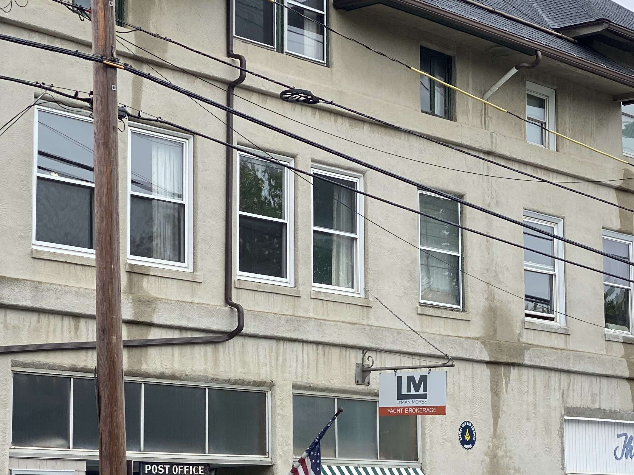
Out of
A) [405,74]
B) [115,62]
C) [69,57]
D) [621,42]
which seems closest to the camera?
[115,62]

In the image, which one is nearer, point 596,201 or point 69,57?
point 69,57

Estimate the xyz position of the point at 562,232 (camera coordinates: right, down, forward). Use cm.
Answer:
(411, -9, 2404)

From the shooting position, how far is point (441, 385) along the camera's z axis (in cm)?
1911

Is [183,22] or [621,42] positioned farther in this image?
[621,42]

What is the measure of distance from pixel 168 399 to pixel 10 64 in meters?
4.46

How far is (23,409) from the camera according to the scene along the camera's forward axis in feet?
53.2

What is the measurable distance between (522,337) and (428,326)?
2.26m

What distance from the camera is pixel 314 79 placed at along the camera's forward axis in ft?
66.1

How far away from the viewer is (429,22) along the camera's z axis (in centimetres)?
2161

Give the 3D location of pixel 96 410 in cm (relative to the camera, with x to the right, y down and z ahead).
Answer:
(-262, 206, 1709)

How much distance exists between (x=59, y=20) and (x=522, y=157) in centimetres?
890

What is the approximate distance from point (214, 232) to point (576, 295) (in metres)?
8.15

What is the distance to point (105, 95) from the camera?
567 inches

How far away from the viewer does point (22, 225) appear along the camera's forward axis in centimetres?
1646

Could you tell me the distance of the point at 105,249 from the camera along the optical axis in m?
14.0

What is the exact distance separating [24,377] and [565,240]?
23.1 feet

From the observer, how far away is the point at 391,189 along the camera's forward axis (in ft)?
69.4

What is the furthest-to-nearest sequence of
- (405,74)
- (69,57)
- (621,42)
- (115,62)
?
(621,42) > (405,74) > (69,57) > (115,62)

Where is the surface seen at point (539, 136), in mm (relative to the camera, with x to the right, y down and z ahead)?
(3716, -1686, 24038)

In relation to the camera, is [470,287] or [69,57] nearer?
[69,57]

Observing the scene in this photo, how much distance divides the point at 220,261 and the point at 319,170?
242 centimetres

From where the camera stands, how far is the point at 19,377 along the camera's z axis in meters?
16.2
